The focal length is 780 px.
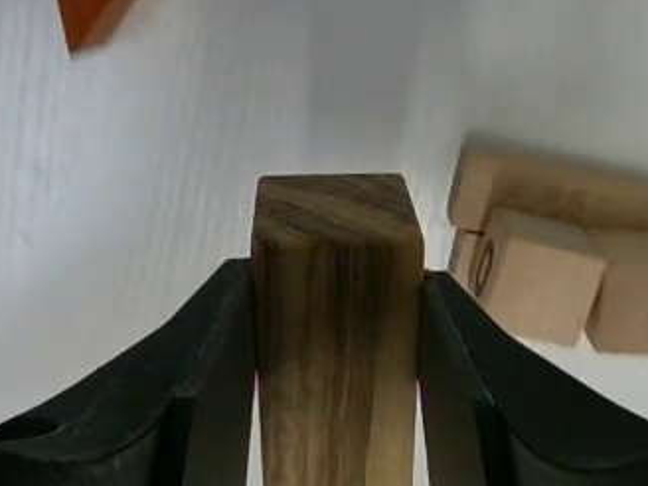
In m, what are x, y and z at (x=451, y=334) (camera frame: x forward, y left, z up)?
(0.107, -0.018, -0.012)

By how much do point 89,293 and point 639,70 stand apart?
0.202m

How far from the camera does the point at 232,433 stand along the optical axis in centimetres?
11.4

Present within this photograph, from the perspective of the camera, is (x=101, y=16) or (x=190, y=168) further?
(x=190, y=168)

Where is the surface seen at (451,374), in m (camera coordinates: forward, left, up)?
(0.099, -0.016, -0.016)

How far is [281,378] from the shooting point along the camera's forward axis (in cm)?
14.3

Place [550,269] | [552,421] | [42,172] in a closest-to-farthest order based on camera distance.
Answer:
[552,421], [550,269], [42,172]

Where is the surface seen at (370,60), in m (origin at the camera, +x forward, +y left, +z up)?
(0.247, -0.015, 0.059)

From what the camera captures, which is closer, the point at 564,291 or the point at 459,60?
the point at 564,291

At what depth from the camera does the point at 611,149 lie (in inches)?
9.89

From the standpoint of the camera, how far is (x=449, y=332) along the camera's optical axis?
0.356 ft

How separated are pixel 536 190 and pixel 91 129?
14.8 cm

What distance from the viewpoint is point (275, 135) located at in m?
0.257

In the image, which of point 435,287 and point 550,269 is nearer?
point 435,287

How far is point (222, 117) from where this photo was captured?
0.257 m

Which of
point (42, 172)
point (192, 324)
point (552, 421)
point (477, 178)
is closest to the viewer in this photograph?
point (552, 421)

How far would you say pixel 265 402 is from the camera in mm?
146

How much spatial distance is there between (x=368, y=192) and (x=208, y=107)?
126 mm

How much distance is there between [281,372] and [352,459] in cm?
2.4

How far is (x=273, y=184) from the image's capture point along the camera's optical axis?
14.8cm

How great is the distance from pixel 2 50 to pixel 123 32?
1.62 inches

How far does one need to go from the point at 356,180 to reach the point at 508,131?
11.7 centimetres

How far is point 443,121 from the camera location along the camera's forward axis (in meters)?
0.252
